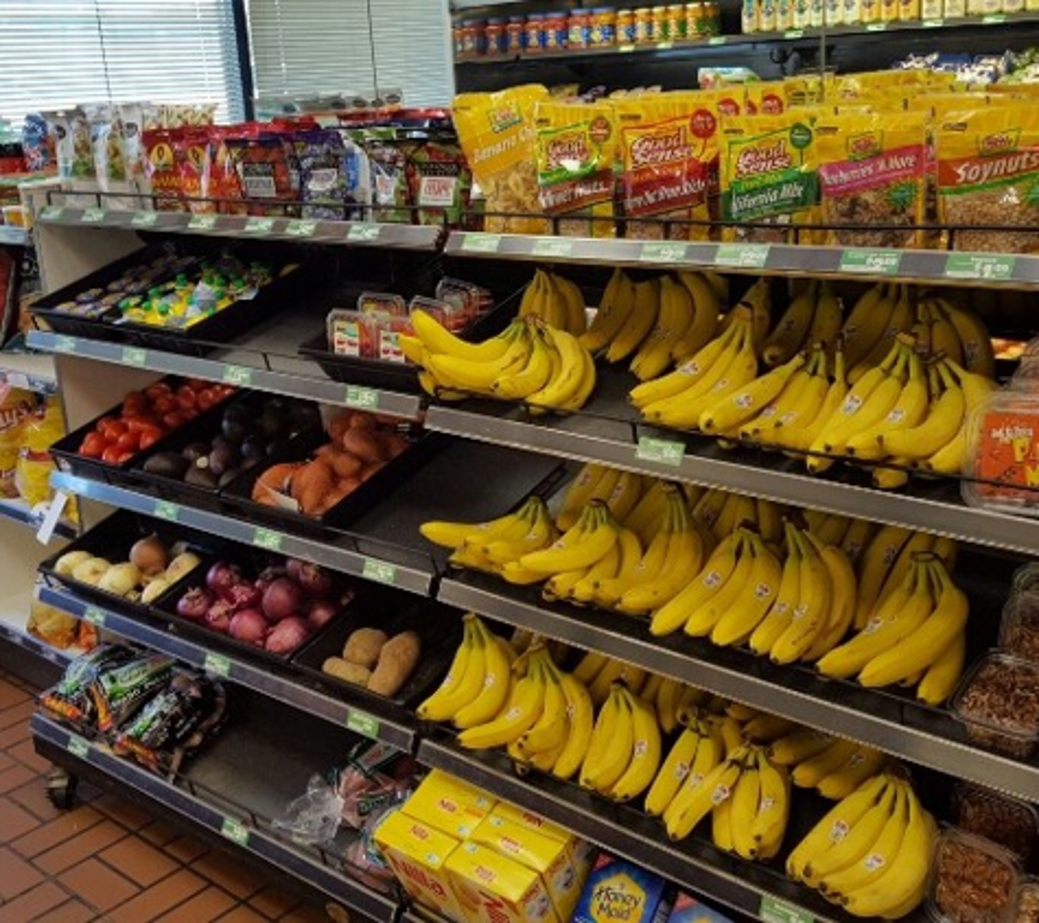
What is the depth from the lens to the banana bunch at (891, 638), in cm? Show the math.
Edges: (936, 554), (825, 677)
True size across the line of sight ≈ 26.9 cm
Size in pixels = √((936 - 825)² + (677 - 554)²) = 166 px
Focal length ≈ 1150 px
Depth = focal length · true size / size in pixels = 1150 · 26.9 / 166 = 186.4 cm
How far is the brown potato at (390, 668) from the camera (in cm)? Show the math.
Edges: (410, 631), (383, 697)
True size across the line of sight ≈ 16.2 cm
Size in pixels = √((410 - 383)² + (697 - 631)²) = 71 px
Depth = focal length · true size / size in pixels = 1150 · 16.2 / 71 = 262.4 cm
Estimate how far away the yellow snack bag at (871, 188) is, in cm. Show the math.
Edges: (871, 112), (871, 246)
True size across the line of sight ≈ 20.2 cm
Size in pixels = 246 - 112 = 134 px
Depth = focal length · true size / size in pixels = 1150 · 20.2 / 134 = 173.4 cm
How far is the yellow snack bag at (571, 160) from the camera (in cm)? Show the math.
Edges: (576, 101), (574, 235)
True size across the line of sight ≈ 24.4 cm
Size in pixels = √((576 - 574)² + (235 - 101)²) = 134 px
Depth = focal length · true size / size in pixels = 1150 · 24.4 / 134 = 209.4 cm
